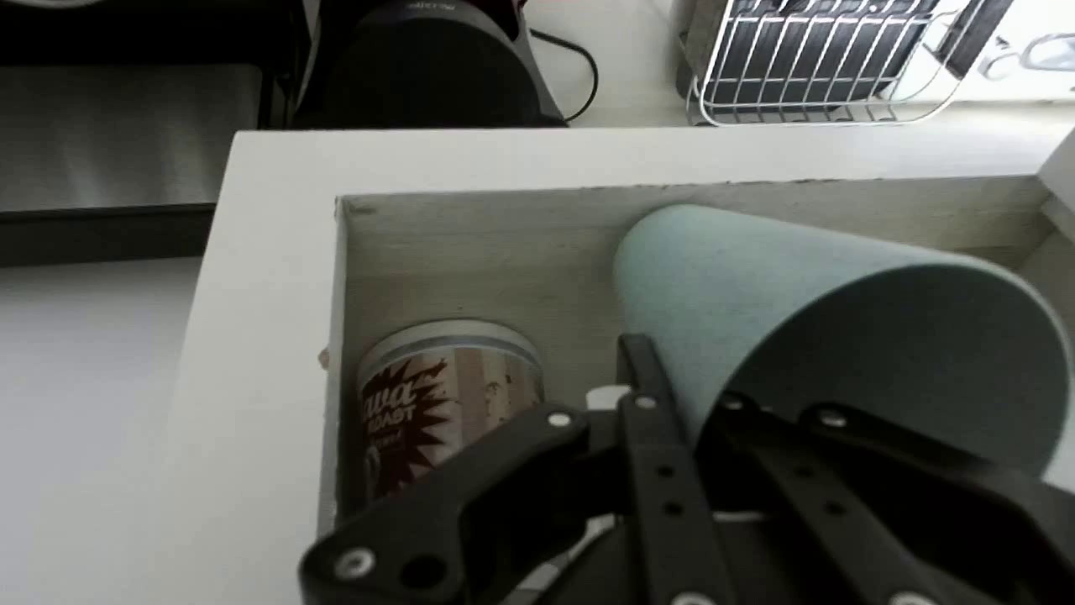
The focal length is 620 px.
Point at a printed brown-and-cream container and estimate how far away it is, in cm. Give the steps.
Location: (450, 403)
Edge pixels: (360, 435), (519, 334)
Apparent span = √((519 - 360)² + (435 - 334)²) = 188 px
Real span ≈ 8.3 cm
Distance from the camera = focal length · real span / apparent span = 620 · 8.3 / 188 = 27.4 cm
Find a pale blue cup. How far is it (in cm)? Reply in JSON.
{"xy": [713, 276], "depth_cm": 15.7}
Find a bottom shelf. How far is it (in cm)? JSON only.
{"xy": [504, 270], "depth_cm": 25.9}
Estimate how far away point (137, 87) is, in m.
0.55
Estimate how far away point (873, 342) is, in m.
0.17
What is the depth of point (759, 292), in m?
0.14
